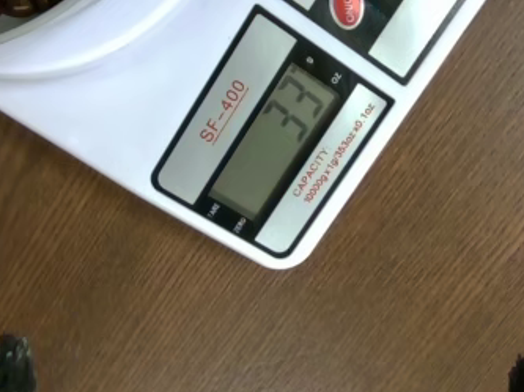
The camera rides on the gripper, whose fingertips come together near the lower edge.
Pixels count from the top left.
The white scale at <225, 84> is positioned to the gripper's left.
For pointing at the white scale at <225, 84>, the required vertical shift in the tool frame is up.
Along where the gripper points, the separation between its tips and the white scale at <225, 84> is 9.3 centimetres.
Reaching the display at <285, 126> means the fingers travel 0.2 centimetres to the right, 1.7 centimetres up and 9.3 centimetres forward.
